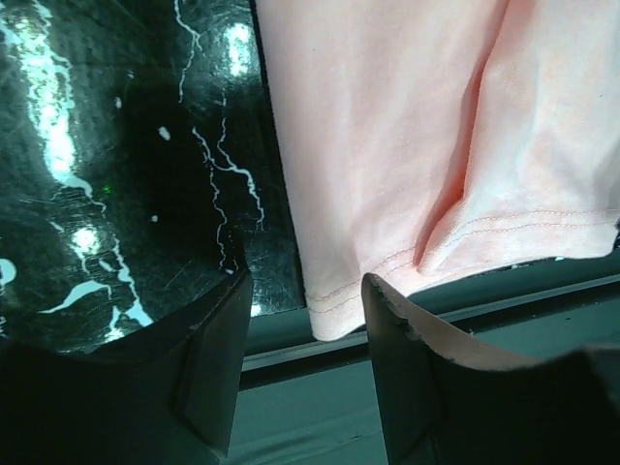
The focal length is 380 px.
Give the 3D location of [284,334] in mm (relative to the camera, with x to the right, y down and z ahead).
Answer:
(-13, 46, 178)

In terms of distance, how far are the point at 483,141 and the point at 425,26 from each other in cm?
4.9

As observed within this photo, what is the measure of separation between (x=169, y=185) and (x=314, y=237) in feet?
0.18

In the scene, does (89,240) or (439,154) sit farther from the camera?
(439,154)

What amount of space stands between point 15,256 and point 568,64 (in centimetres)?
20.8

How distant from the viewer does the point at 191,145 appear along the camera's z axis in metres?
0.12

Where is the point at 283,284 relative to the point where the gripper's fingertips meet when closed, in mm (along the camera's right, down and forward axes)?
(-10, 1, 14)

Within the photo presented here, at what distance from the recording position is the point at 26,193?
4.50 inches

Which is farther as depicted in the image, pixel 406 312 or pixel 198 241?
pixel 198 241

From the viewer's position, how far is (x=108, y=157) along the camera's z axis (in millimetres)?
118

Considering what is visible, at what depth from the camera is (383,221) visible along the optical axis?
0.16m

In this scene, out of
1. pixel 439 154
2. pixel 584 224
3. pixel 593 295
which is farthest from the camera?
pixel 593 295

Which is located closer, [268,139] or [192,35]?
[192,35]

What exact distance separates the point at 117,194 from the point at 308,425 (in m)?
0.16

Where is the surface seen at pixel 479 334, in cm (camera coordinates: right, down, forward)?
(10.2, 6.0, 22.9)

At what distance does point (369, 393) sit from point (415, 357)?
0.15 m

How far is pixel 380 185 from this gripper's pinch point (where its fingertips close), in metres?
0.05

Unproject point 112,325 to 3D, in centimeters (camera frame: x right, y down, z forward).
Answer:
(-7.6, 3.4, 14.4)

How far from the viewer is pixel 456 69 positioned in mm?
138

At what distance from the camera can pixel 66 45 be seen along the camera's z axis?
102mm

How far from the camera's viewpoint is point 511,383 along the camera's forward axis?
1.74 inches

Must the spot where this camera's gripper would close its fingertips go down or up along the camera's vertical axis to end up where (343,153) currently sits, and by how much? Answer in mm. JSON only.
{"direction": "up", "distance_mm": 49}

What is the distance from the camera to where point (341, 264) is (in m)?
0.15

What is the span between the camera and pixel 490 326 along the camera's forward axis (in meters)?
0.23

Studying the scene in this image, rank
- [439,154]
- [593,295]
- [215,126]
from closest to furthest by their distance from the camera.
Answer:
[215,126] → [439,154] → [593,295]

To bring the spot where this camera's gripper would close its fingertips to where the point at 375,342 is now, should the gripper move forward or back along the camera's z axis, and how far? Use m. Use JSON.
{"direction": "back", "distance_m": 0.021}

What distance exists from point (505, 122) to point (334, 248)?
0.270 ft
